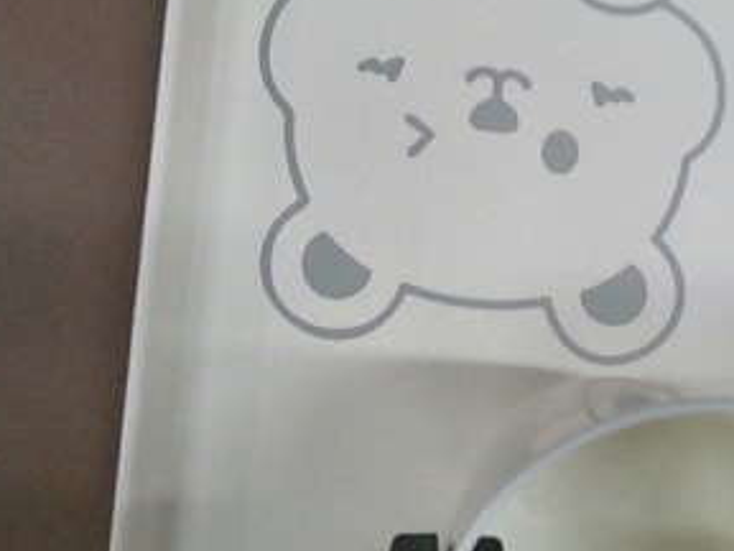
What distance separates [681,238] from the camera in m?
0.215

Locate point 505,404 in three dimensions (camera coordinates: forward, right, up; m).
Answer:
(0.217, 0.031, -0.028)

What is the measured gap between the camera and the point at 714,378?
215 mm

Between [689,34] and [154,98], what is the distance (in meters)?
0.119

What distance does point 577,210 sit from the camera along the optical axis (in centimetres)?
21.5

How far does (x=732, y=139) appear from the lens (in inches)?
8.41

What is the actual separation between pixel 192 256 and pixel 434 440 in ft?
0.215

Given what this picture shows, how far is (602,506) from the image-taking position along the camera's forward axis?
206 millimetres

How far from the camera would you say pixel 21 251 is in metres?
0.222

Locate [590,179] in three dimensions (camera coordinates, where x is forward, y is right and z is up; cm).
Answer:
(21.5, 5.0, 2.1)

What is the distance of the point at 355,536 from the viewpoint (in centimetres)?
21.8

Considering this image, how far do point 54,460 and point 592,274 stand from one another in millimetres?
123

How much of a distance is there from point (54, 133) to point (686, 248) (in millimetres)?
140

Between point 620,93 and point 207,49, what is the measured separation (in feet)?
0.296

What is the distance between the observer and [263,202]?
218mm

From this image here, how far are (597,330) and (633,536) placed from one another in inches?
1.77

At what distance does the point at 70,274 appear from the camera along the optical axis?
0.222m

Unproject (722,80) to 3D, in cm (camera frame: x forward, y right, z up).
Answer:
(21.3, 8.0, 4.4)
